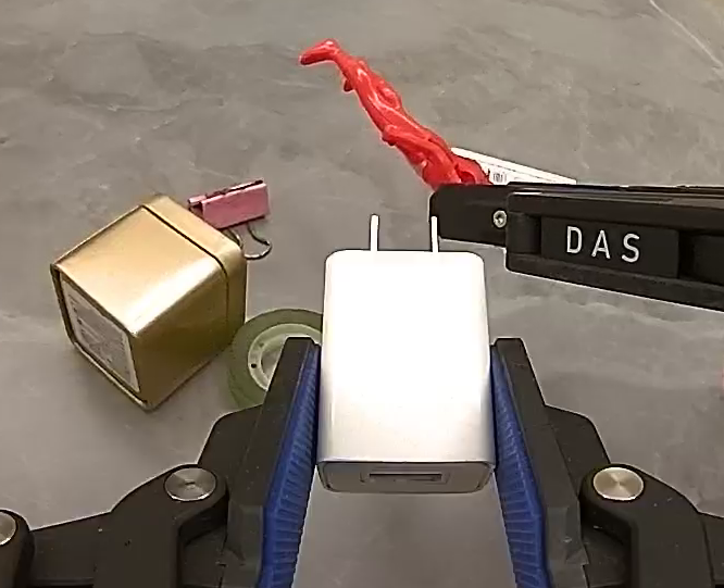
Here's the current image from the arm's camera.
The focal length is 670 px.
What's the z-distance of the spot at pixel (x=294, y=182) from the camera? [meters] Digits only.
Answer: 0.302
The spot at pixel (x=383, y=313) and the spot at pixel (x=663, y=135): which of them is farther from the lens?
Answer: spot at pixel (x=663, y=135)
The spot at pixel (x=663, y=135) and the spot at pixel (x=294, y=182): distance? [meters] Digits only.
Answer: 0.249
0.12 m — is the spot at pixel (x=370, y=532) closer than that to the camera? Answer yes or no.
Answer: No.
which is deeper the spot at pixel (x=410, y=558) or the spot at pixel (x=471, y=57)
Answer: spot at pixel (x=471, y=57)
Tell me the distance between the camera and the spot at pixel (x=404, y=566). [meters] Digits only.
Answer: 0.193
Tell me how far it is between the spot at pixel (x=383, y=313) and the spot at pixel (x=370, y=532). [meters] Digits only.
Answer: 0.103
